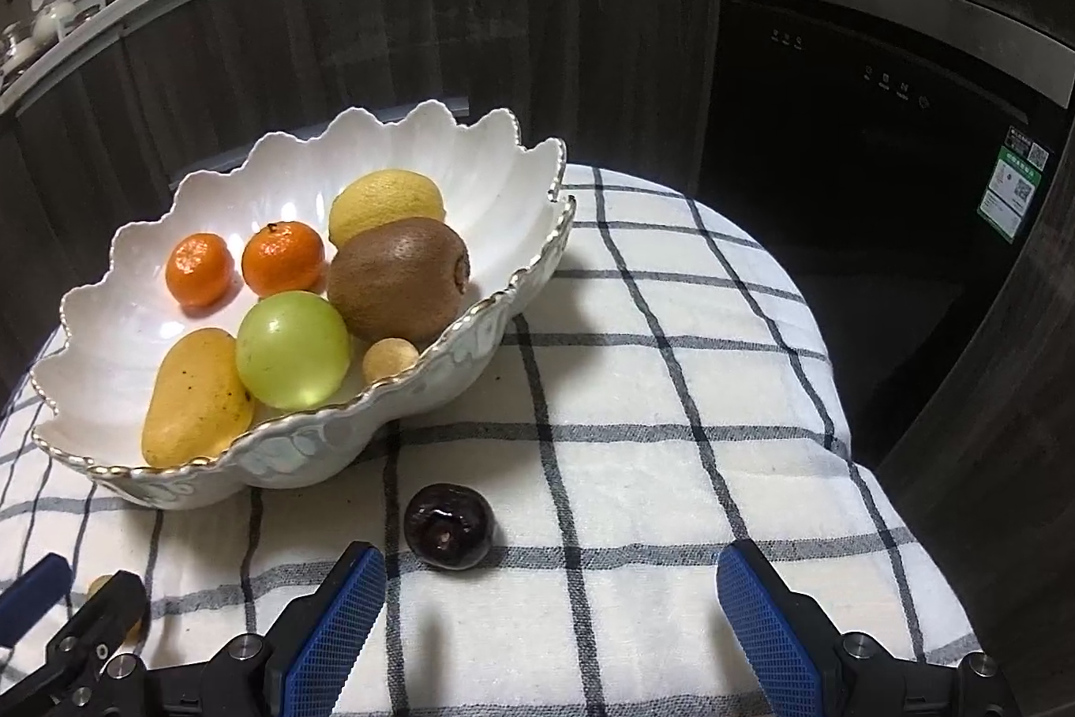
width of the dark cherry-like fruit at (449, 526)? Round it.
=> 3 cm, roughly.
How far does the black built-in appliance at (859, 129) sit from the dark cherry-like fruit at (449, 526)? Round it.
=> It comes to 53 cm.
I'd like the distance from the camera to the black built-in appliance at (859, 129). Round it.
=> I'd say 37 cm.
